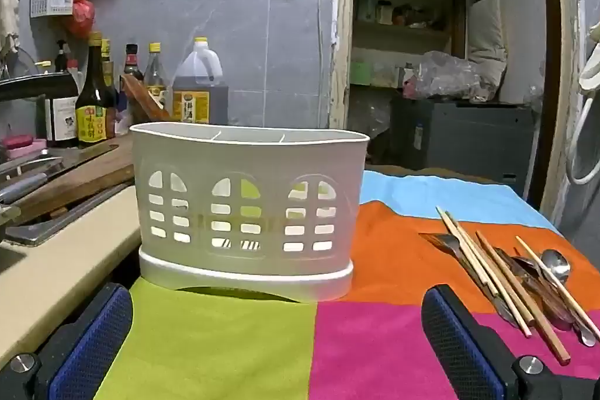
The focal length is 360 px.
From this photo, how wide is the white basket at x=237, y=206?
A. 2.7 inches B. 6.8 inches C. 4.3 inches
B
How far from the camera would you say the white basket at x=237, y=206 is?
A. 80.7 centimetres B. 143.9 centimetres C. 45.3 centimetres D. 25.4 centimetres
D
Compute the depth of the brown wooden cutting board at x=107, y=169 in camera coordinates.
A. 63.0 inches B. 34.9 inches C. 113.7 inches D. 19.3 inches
D
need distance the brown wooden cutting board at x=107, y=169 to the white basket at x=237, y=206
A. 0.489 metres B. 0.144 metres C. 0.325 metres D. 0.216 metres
C
